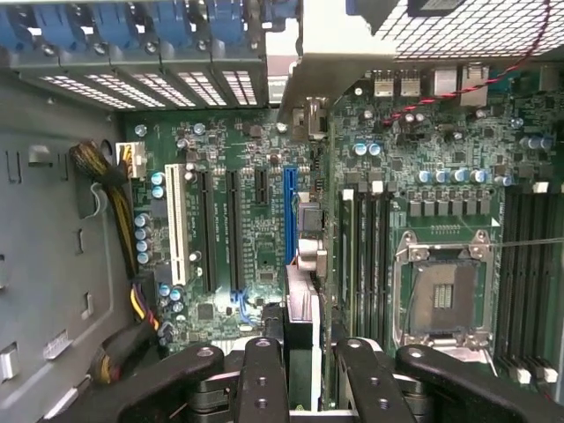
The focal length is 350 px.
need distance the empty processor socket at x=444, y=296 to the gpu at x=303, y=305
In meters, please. 0.184 m
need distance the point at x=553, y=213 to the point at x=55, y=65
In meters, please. 0.322 m
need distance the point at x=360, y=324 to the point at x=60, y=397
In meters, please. 0.195 m
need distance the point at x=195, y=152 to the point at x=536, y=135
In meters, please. 0.247 m
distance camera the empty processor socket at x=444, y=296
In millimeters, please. 265 mm
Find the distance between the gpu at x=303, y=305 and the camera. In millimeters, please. 127 mm
